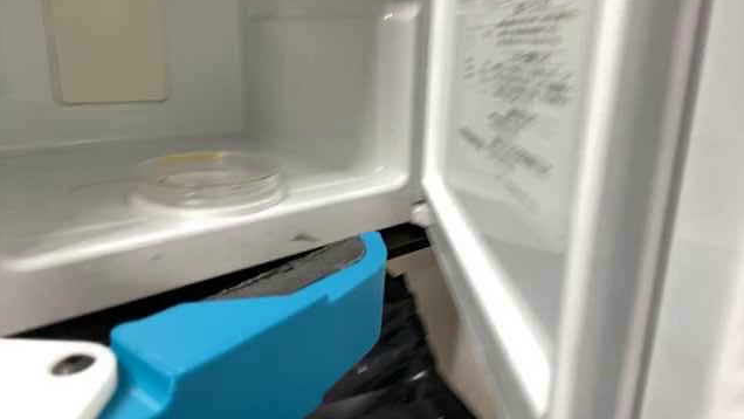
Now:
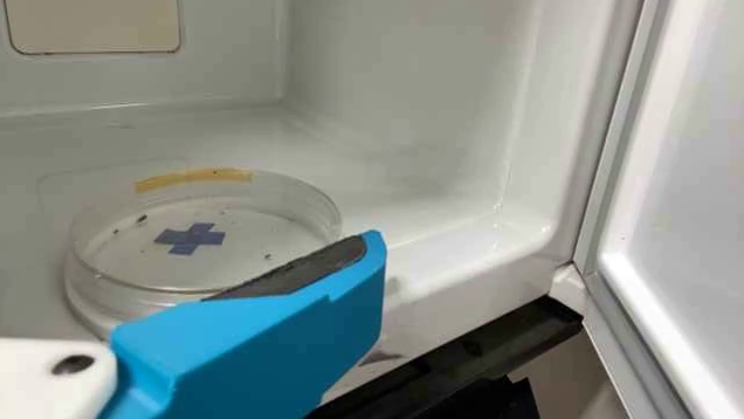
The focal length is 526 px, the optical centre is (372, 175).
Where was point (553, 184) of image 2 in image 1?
[401, 151]
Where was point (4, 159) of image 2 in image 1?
[66, 165]
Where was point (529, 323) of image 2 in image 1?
[396, 235]
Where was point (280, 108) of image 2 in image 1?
[240, 136]
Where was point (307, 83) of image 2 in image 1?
[258, 117]
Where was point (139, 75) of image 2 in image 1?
[142, 117]
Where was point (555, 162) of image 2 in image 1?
[400, 138]
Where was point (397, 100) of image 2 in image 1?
[315, 118]
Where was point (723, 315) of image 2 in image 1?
[459, 186]
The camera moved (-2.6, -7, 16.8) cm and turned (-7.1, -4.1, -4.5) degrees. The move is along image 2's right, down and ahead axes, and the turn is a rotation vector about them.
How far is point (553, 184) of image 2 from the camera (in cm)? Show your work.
Match in image 1: (401, 151)
Lens distortion: small
Corrected for the turn = (401, 151) rotated by (7.1, 4.1, 4.5) degrees = (444, 89)
Disparity in x = 444 - 553 = -109 px
Pixels from centre = 444 - 372 = 72 px
Depth = (focal length * move right - pixels from centre * move ahead) / disparity = (526 * (-2.6) - 72 * 16.8) / (-109) = (-1367.6 - 1209.6) / (-109) = -2577.2 / (-109) = 23.6 cm
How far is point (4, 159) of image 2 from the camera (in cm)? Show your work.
Match in image 1: (66, 165)
Lens distortion: small
Corrected for the turn = (66, 165) rotated by (7.1, 4.1, 4.5) degrees = (115, 79)
Disparity in x = 115 - 4 = 111 px
Pixels from centre = 115 - 372 = -257 px
Depth = (focal length * move right - pixels from centre * move ahead) / disparity = (526 * (-2.6) - (-257) * 16.8) / 111 = (-1367.6 - (-4317.6)) / 111 = 2950 / 111 = 26.6 cm
